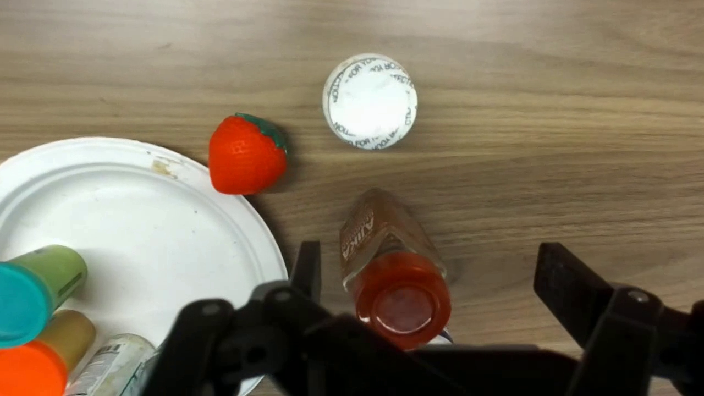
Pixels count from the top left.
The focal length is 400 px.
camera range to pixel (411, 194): 27.7 centimeters
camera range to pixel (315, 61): 25.0 centimeters
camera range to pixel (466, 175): 27.4 centimeters
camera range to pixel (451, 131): 26.6 centimeters
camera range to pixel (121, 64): 24.6 centimeters
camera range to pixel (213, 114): 25.7 centimeters
